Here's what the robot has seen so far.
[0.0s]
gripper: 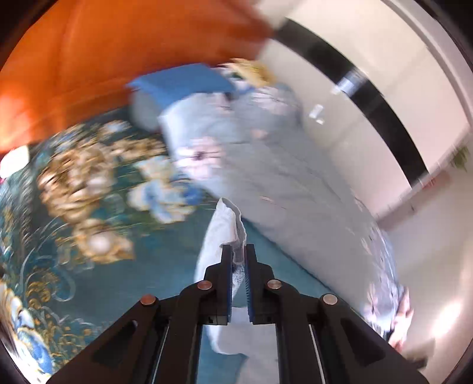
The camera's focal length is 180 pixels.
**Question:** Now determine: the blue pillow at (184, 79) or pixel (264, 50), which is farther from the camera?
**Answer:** pixel (264, 50)

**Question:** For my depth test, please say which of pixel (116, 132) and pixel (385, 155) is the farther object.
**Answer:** pixel (385, 155)

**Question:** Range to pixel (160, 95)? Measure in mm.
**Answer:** 450 millimeters

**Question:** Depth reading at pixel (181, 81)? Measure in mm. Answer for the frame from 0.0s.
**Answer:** 523 millimeters

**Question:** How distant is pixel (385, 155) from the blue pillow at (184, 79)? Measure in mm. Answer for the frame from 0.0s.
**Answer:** 1744 millimeters

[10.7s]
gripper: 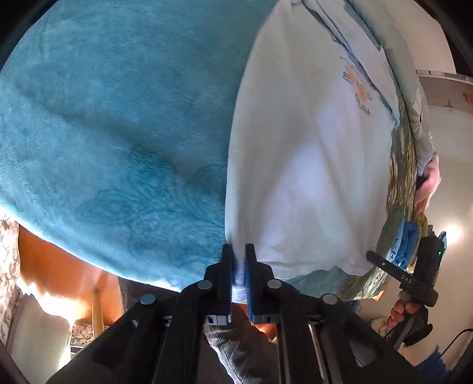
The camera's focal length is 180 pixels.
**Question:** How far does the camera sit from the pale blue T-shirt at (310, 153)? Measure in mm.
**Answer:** 148 millimeters

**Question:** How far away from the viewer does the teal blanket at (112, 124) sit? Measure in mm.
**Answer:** 80 millimeters

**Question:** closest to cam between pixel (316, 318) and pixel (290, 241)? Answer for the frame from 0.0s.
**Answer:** pixel (316, 318)

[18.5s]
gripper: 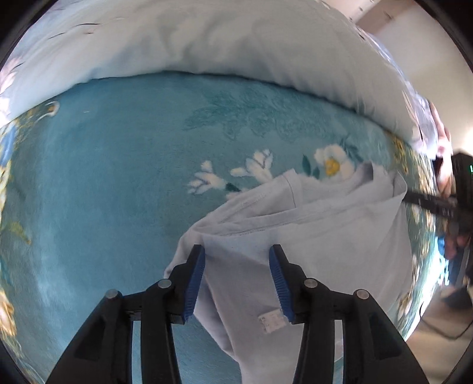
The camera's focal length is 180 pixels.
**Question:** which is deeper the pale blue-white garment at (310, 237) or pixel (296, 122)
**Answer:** pixel (296, 122)

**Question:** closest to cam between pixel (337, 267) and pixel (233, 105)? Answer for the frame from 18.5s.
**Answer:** pixel (337, 267)

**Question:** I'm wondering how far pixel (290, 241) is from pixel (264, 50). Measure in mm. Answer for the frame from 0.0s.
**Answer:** 1586 millimeters

